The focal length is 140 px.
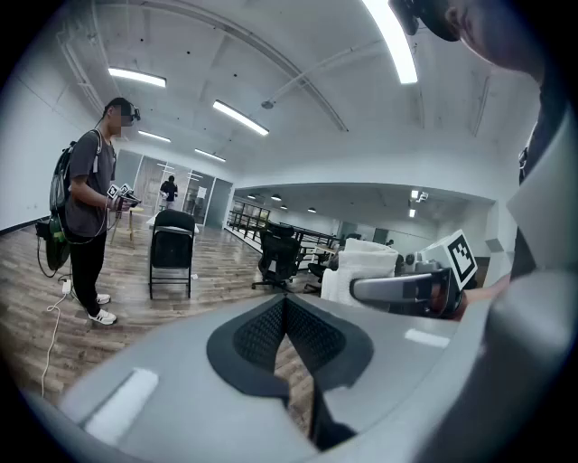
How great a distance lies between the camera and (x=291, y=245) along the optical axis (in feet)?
5.30

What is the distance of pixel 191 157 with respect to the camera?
14.541 ft

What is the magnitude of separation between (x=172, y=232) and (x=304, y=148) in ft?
11.76

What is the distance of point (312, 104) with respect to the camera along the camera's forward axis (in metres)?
2.24

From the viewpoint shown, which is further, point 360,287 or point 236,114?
point 236,114

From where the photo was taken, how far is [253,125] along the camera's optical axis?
90.50 inches

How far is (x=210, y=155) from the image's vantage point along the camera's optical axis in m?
4.40

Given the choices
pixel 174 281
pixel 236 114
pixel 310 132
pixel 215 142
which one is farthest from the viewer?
pixel 215 142

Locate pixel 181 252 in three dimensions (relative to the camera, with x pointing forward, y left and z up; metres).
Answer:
(1.344, 1.177, -0.276)

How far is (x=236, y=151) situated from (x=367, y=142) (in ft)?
16.82

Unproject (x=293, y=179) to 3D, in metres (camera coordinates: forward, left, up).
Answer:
(3.566, -0.230, 1.334)

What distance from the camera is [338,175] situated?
2.61 metres

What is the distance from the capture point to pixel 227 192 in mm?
5574

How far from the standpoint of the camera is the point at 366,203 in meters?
4.85

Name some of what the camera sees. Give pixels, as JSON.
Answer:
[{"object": "backpack", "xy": [58, 199]}]

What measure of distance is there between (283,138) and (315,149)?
1370 mm

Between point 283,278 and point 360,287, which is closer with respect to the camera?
point 360,287

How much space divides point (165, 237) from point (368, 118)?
3.77m
